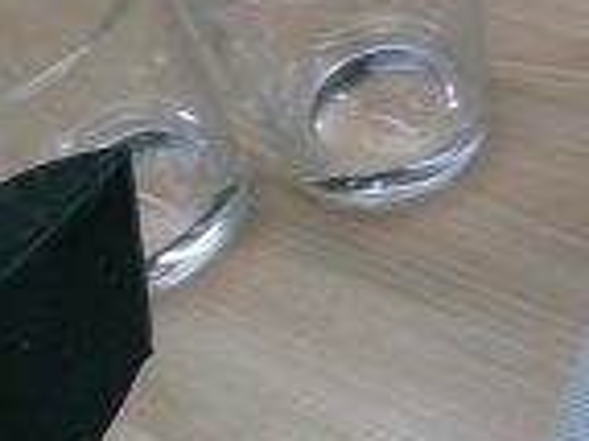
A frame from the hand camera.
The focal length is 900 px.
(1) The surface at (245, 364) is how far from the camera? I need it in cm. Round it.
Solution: The camera is 24 cm from the surface at (245, 364).
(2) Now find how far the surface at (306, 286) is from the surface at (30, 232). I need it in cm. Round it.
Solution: Roughly 17 cm in a straight line.
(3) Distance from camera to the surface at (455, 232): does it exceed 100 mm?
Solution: Yep.
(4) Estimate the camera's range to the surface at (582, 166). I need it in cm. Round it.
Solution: Somewhere near 23 cm.
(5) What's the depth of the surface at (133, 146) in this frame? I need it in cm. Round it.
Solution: Depth: 21 cm.
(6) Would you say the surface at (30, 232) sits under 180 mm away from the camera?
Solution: Yep.
